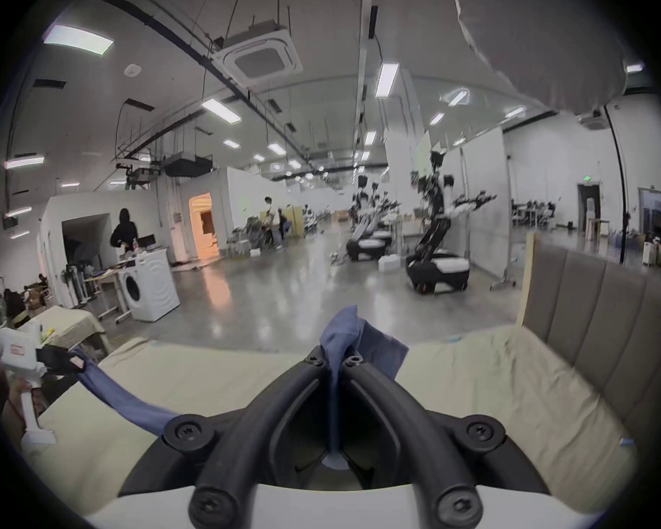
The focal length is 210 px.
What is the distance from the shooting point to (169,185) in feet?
18.775

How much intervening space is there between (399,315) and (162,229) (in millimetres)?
8091

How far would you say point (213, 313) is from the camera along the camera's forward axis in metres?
2.331

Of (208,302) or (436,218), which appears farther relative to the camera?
(208,302)

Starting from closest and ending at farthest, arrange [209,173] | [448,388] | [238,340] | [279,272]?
[448,388] < [238,340] < [279,272] < [209,173]

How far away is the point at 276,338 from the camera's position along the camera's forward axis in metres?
1.748

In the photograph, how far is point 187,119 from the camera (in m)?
3.215

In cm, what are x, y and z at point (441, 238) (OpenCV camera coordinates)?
(120.8, -27.9, 204.1)

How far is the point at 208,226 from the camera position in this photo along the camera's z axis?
6.799 meters

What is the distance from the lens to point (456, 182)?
8.816ft

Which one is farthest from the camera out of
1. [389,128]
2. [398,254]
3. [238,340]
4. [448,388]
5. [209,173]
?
[209,173]

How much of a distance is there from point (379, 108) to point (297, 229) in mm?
4868

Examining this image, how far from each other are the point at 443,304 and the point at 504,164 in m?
1.647

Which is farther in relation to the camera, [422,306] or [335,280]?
[335,280]

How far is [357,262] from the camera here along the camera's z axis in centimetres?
379.8

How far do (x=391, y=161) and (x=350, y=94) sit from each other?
284.9cm

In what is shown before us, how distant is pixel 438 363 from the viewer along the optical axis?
570mm

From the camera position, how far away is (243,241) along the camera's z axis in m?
6.134

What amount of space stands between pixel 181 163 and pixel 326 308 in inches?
256.30

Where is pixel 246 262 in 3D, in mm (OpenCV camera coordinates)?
(-2218, -60, 5170)

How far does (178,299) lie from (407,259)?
3.174 meters

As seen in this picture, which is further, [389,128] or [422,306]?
[389,128]

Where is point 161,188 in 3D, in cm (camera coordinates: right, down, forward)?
(-617.3, -274.2, 552.4)
